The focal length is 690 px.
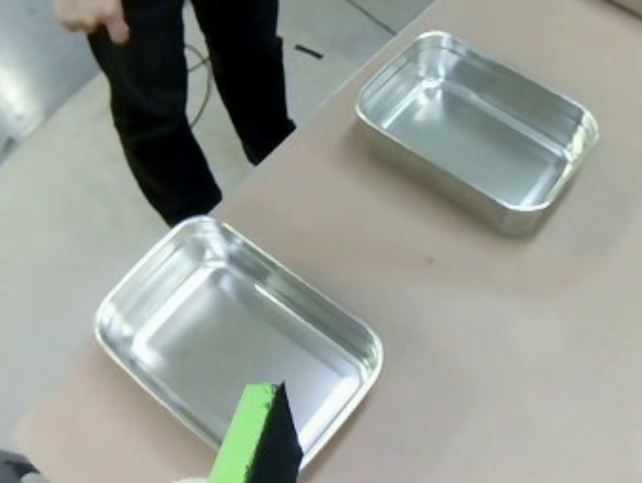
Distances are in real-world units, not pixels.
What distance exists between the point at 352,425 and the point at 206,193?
1008mm

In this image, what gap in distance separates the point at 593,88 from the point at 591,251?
0.186 metres

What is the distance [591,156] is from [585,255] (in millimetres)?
104

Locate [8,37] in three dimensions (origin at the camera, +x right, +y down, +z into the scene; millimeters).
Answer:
(-1036, -638, 2025)

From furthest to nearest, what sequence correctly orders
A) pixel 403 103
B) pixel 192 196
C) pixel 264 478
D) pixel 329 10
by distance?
pixel 329 10 → pixel 192 196 → pixel 403 103 → pixel 264 478

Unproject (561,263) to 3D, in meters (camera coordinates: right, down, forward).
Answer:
(0.192, 0.019, 0.531)

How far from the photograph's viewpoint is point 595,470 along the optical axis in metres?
0.447

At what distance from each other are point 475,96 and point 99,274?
1.217m

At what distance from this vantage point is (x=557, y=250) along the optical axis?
538 mm

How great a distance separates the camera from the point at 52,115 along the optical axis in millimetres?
1845

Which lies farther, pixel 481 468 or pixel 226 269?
pixel 226 269

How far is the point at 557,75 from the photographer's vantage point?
631mm

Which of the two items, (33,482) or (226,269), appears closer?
(226,269)

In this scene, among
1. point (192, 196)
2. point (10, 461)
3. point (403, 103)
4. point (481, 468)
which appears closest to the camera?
point (481, 468)

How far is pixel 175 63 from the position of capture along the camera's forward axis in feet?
3.510

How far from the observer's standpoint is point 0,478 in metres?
0.930

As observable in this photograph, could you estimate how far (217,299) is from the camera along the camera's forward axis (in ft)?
1.719

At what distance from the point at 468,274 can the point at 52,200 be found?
1.436 metres

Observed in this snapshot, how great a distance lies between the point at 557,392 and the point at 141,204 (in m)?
1.365

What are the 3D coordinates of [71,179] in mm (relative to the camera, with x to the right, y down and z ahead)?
(-661, -154, 1733)

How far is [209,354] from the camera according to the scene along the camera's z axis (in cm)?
50.8

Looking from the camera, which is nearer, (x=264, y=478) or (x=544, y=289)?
(x=264, y=478)

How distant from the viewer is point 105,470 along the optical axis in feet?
1.545
